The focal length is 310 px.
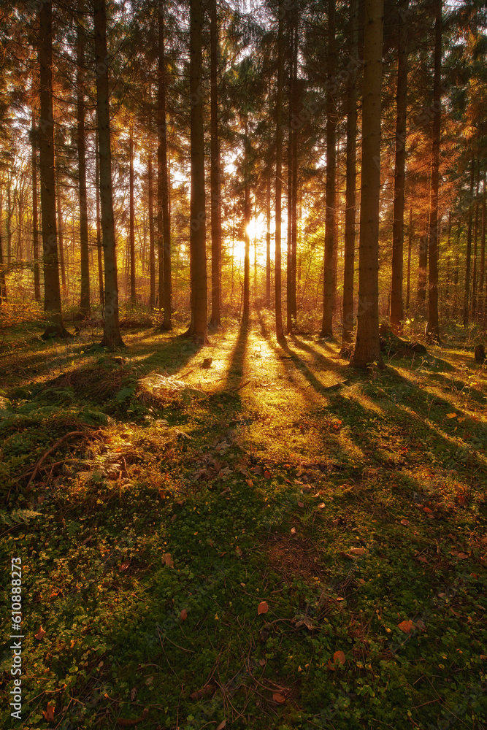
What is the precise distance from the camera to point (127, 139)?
1770 cm

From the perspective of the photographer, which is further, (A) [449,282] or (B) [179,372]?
(A) [449,282]

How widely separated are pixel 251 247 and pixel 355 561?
34.7 metres

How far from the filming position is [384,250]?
732 inches

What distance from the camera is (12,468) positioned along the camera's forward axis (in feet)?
10.5

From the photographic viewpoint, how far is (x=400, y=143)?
11047mm

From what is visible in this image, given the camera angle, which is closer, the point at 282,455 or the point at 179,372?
the point at 282,455

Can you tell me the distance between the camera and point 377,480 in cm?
376

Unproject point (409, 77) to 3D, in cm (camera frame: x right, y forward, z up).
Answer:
(683, 1287, 1182)

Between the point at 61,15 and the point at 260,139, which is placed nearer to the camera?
the point at 61,15

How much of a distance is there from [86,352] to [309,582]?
840 cm

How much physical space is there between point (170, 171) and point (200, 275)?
880cm

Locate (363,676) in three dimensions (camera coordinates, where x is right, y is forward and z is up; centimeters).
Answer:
(75, 195, -194)

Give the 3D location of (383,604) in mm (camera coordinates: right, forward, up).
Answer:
(1053, 2355, -1802)

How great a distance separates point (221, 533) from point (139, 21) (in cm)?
1617

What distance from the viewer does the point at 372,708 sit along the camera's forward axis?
1.80m

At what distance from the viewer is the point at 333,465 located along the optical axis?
13.4 ft

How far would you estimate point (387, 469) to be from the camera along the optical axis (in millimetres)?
3998

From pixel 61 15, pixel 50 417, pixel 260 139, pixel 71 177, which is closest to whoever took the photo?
pixel 50 417

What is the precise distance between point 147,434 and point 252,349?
760cm

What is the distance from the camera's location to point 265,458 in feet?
13.6

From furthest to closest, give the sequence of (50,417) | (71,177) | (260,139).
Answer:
(260,139), (71,177), (50,417)

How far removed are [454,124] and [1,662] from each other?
18805 millimetres
